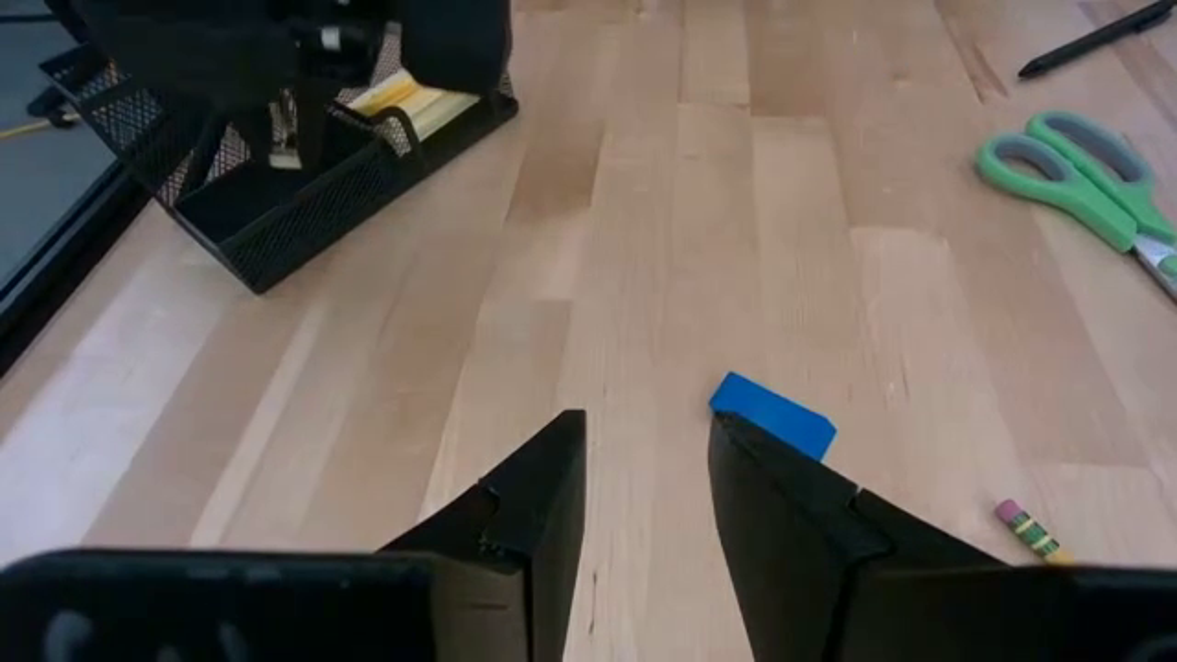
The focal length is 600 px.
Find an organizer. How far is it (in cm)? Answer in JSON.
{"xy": [263, 214], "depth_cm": 30.2}
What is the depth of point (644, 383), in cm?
26.8
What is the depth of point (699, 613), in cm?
21.0
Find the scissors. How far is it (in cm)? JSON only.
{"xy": [1097, 184], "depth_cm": 30.5}
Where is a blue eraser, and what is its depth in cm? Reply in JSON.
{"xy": [799, 425], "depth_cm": 24.3}
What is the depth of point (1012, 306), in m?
0.276
